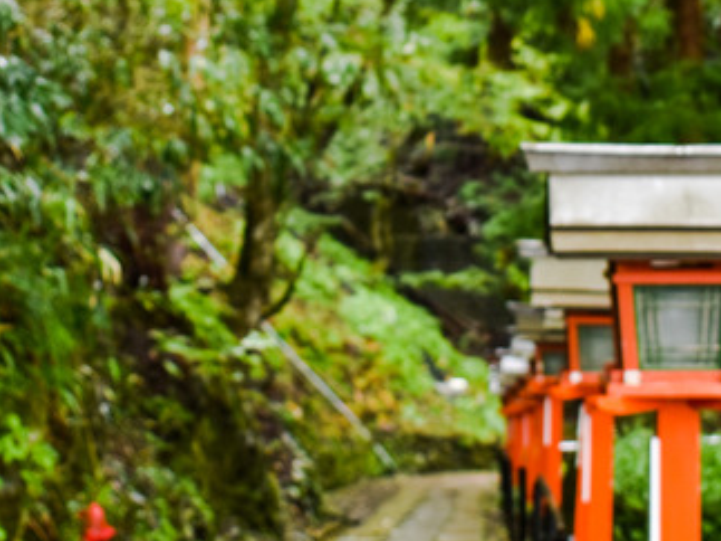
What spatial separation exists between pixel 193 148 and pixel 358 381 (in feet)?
45.0

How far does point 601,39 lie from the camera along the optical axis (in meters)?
11.4

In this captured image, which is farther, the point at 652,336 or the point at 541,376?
the point at 541,376

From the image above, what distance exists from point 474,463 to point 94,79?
16.7 m

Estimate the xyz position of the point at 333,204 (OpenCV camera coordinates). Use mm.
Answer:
(-542, -1404, 27394)

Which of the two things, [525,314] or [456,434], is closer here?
[525,314]

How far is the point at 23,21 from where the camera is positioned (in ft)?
25.1

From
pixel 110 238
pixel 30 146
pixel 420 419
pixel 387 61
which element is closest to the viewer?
pixel 30 146

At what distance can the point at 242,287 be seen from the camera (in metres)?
14.4

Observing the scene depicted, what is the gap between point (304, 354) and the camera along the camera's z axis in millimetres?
21714

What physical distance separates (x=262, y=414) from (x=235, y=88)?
282 inches

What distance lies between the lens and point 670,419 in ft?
21.1

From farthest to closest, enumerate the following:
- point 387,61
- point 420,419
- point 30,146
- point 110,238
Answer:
point 420,419 > point 110,238 > point 387,61 > point 30,146

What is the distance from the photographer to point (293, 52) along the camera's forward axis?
33.9 ft

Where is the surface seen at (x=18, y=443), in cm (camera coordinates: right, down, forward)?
(-211, 106, 839)

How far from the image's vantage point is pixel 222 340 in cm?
1357

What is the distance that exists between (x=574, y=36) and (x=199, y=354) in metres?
4.82

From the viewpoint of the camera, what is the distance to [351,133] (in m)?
15.2

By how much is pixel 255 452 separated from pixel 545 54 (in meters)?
5.10

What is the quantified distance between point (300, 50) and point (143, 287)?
434cm

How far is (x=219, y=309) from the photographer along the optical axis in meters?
14.4

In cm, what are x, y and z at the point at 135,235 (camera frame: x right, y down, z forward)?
(-232, -38, 1370)

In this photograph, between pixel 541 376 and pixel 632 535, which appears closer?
pixel 632 535
